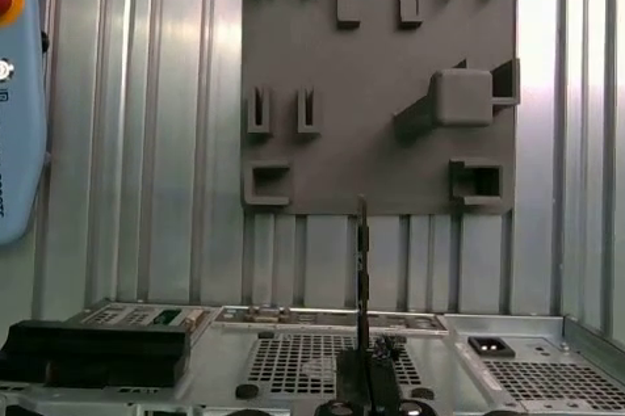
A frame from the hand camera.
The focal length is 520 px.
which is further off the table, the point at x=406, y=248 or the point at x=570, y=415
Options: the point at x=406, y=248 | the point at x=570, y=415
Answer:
the point at x=570, y=415
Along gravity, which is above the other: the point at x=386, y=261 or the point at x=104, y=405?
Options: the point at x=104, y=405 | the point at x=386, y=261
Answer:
the point at x=104, y=405
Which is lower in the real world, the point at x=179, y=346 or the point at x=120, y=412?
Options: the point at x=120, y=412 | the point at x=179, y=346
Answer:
the point at x=179, y=346
